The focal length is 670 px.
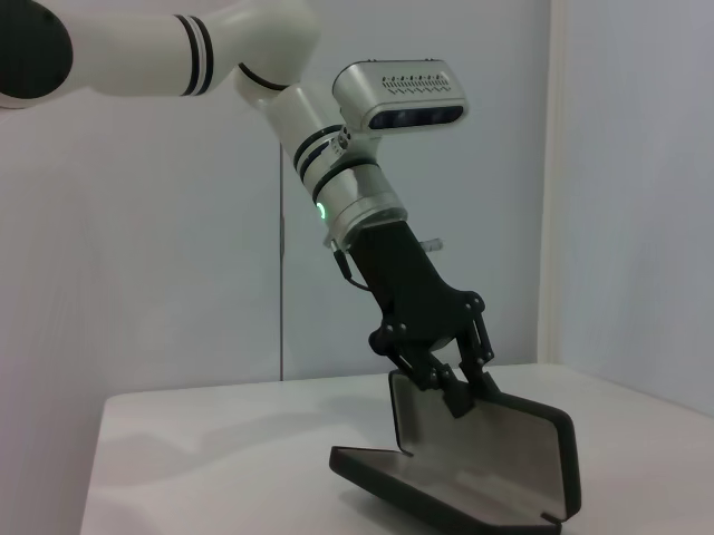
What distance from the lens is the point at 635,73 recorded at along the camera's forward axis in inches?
29.15

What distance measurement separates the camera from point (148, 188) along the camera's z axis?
0.700m

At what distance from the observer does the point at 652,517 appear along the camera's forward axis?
468 mm

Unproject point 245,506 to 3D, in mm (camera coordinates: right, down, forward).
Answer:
(-81, 162, 463)

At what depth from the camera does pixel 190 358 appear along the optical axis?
0.742m

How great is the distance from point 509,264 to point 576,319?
0.355 feet

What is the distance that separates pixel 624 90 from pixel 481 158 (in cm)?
17.7

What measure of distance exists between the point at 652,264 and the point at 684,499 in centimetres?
30.7

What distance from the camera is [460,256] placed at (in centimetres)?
85.6

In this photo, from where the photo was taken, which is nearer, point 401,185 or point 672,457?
point 672,457

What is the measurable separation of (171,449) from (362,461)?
0.619 feet

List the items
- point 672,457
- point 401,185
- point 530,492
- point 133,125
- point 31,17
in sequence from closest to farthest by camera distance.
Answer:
1. point 31,17
2. point 530,492
3. point 672,457
4. point 133,125
5. point 401,185

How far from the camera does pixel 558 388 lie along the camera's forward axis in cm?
79.0

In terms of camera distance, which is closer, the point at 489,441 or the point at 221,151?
the point at 489,441

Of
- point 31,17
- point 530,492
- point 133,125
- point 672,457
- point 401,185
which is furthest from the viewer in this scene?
point 401,185

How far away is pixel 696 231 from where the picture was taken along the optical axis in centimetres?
68.0

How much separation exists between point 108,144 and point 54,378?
244 millimetres

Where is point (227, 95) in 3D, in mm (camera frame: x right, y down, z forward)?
(-145, -184, 715)

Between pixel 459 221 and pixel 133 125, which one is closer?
pixel 133 125

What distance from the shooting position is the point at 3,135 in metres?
0.644

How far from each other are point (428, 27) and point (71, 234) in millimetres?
454

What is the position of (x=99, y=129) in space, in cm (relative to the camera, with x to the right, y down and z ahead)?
(-26.2, -13.8, 67.6)

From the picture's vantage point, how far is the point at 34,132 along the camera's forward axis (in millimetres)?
654
